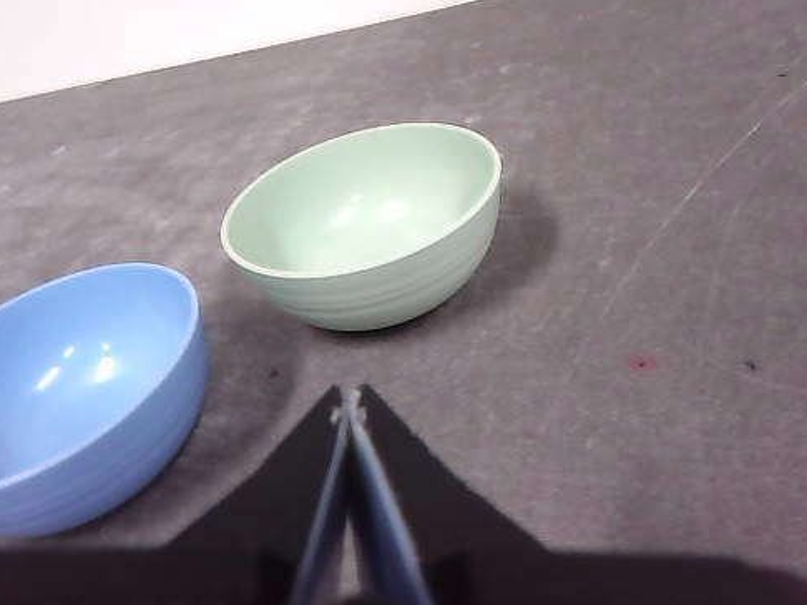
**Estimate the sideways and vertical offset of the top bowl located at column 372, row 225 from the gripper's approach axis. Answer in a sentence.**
Move the gripper 13 mm right and 59 mm down.

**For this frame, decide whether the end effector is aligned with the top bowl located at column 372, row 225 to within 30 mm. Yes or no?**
No.

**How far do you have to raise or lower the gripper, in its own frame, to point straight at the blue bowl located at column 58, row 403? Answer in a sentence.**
Shift 118 mm down.

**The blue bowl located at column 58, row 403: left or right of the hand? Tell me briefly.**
Left, I think.

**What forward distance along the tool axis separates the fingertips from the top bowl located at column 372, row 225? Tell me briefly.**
276 mm from the fingertips.

